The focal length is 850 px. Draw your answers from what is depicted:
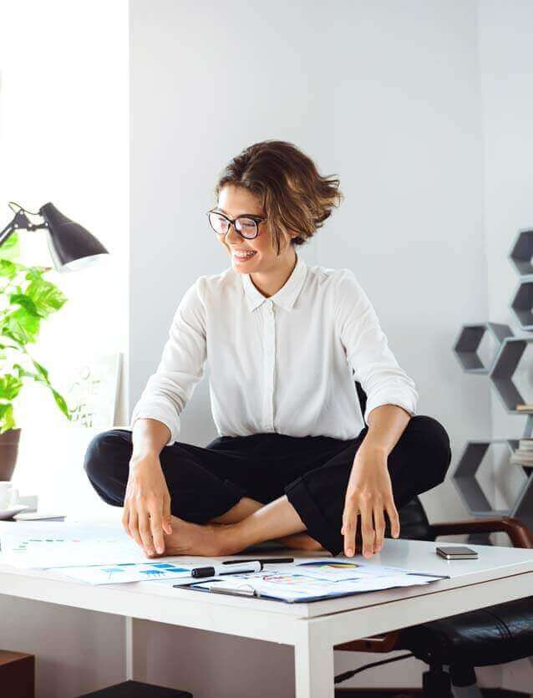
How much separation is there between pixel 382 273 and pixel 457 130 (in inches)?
25.1

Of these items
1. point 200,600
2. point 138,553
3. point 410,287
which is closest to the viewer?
point 200,600

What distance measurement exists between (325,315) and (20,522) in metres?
0.82

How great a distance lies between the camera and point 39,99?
2812 mm

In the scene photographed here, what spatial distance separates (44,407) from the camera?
279cm

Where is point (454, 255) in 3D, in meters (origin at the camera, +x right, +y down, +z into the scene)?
(0.67, -0.33, 2.99)

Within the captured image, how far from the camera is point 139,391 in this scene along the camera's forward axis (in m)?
2.47

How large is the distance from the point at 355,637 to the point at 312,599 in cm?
7

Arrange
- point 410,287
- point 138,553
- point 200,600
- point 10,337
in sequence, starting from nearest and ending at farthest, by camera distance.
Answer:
1. point 200,600
2. point 138,553
3. point 10,337
4. point 410,287

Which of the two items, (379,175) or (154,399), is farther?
(379,175)

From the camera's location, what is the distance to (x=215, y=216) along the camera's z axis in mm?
1688

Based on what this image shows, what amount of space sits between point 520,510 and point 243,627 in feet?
6.44

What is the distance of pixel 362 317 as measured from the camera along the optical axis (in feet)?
5.79

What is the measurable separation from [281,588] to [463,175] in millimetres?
2281

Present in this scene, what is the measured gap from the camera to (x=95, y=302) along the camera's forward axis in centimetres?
263

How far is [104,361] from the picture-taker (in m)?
2.53

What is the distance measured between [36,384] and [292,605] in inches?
77.4

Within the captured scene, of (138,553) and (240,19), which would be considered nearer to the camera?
(138,553)

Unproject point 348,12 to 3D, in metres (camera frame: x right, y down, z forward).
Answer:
(0.28, -1.14, 2.87)

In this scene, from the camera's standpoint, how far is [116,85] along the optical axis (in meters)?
2.59

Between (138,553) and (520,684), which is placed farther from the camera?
(520,684)

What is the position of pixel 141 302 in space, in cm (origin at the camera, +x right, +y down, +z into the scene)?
(-37, -14, 250)

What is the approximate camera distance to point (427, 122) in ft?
9.82
